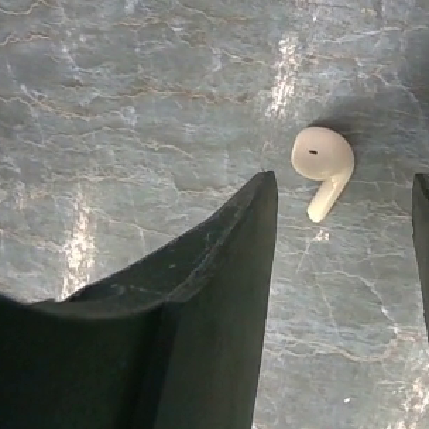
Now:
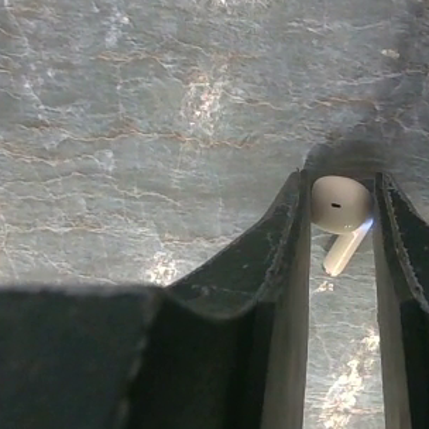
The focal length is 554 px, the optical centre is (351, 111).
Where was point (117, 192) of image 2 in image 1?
[140, 145]
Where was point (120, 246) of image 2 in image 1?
[144, 194]
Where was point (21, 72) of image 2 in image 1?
[60, 38]
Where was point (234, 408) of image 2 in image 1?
on the gripper
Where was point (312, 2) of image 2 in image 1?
out of view
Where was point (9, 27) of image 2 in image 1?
out of view
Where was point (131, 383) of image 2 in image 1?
on the gripper
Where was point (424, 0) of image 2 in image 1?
out of view
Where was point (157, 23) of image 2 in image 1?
out of view
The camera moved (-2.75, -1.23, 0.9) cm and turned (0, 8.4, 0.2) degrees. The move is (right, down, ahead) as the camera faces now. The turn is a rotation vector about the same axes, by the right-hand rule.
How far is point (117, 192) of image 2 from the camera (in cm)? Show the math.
Match in image 1: (140, 145)
Lens distortion: small
Without the rotation = (140, 145) rotated by (0, -8.4, -0.2) degrees = (41, 148)
Disparity in x = 41 - 117 = -76 px
Pixels from centre = 41 - 351 = -310 px
Depth = (focal length * move right - pixels from centre * move ahead) / disparity = (554 * (-2.75) - (-310) * 0.9) / (-76) = (-1523.5 - (-279)) / (-76) = -1244.5 / (-76) = 16.4 cm
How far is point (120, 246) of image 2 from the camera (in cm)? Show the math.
Match in image 1: (144, 194)
Lens distortion: small
Without the rotation = (144, 194) rotated by (0, -8.4, -0.2) degrees = (46, 201)
Disparity in x = 46 - 120 = -74 px
Pixels from centre = 46 - 351 = -305 px
Depth = (focal length * move right - pixels from centre * move ahead) / disparity = (554 * (-2.75) - (-305) * 0.9) / (-74) = (-1523.5 - (-274.5)) / (-74) = -1249 / (-74) = 16.9 cm
